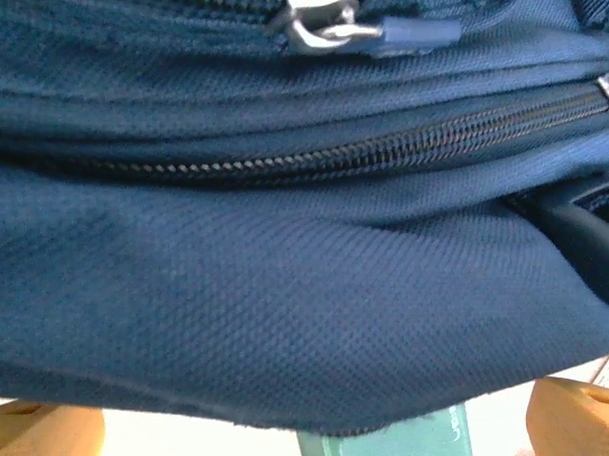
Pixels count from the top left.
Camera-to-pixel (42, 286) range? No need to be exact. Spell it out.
Fifty-two millimetres.
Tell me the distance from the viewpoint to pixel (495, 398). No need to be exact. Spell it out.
Two hundred thirty-two millimetres.
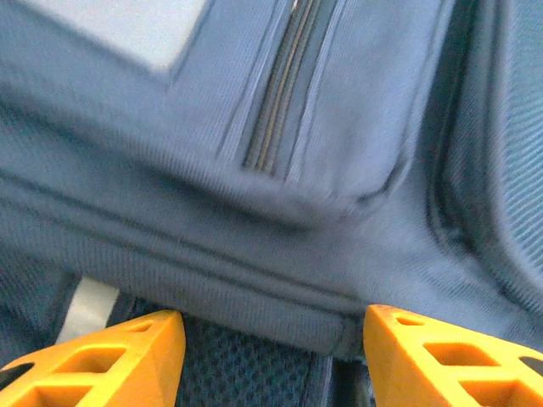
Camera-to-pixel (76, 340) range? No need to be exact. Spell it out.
Seventy-four millimetres.
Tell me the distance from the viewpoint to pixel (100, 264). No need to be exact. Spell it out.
Eighty-two millimetres.
